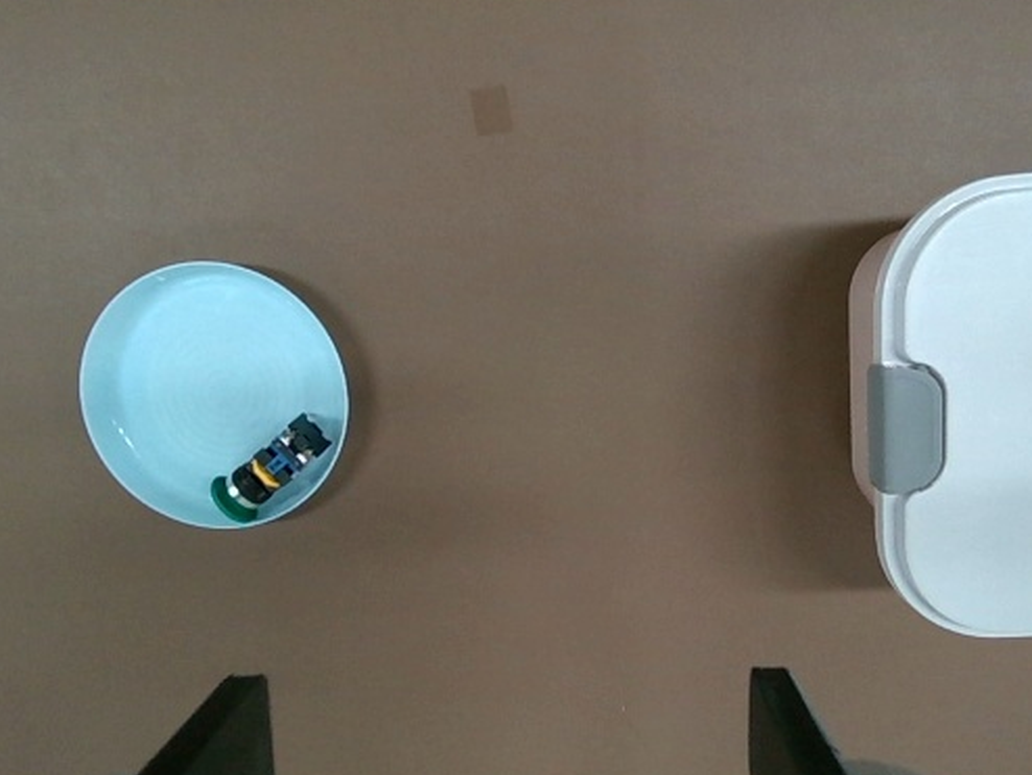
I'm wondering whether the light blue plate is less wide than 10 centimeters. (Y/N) N.
